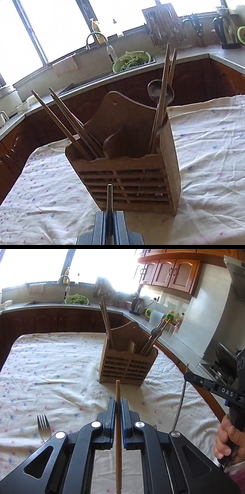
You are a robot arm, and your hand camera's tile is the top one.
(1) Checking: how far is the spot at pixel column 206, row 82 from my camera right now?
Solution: I'd estimate 117.9 cm.
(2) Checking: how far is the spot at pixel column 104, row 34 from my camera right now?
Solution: I'd estimate 170.9 cm.
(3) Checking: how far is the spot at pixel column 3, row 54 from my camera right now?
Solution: I'd estimate 198.2 cm.
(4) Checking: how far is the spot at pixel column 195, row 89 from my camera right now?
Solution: I'd estimate 121.4 cm.
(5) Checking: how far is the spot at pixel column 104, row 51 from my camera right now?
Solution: I'd estimate 170.0 cm.
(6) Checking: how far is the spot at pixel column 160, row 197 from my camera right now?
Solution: I'd estimate 26.0 cm.
